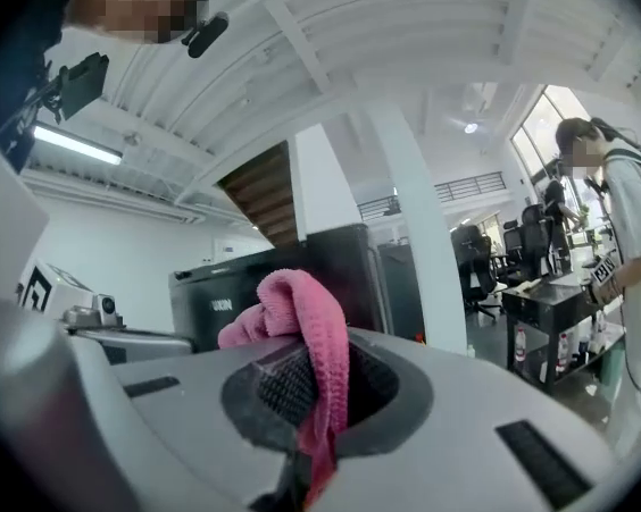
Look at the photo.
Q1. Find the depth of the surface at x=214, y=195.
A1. ~245.8 centimeters

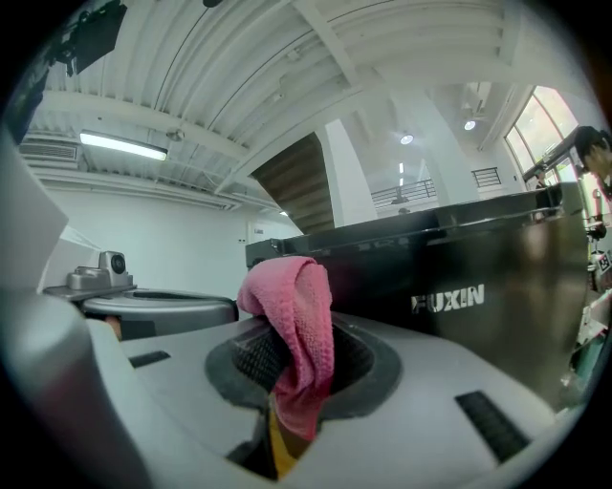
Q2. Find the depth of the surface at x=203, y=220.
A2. ~273.9 centimeters

